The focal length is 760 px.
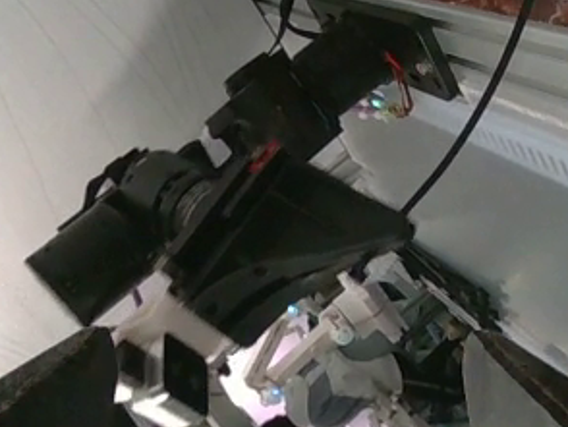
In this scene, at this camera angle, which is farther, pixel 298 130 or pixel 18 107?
pixel 18 107

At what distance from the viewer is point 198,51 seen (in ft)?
2.988

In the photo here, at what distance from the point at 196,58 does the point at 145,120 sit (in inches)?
3.75

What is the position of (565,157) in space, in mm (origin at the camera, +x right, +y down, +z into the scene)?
(177, -35, 476)

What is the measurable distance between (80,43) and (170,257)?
1.758ft

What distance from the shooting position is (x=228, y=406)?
1.269 metres

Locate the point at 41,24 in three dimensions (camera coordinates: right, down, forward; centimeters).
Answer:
(-26.3, -20.5, 83.0)

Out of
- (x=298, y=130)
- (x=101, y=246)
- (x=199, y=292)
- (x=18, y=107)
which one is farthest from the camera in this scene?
(x=18, y=107)

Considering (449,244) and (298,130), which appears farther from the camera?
(449,244)

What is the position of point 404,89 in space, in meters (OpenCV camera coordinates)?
(0.094, -0.096, 0.593)

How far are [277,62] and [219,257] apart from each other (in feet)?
0.823

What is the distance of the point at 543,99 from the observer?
45.7cm

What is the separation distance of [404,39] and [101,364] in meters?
0.464

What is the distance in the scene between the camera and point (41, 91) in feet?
2.818

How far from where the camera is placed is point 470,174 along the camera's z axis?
0.666 meters

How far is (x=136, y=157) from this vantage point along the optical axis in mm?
501

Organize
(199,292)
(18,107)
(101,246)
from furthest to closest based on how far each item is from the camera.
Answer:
(18,107) → (101,246) → (199,292)

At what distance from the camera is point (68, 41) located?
0.849 metres

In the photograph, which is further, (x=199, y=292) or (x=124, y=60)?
(x=124, y=60)

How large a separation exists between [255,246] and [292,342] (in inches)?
51.24

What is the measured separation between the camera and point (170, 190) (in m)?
0.449

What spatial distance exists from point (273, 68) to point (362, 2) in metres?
0.087

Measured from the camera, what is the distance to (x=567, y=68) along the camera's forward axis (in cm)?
41.1
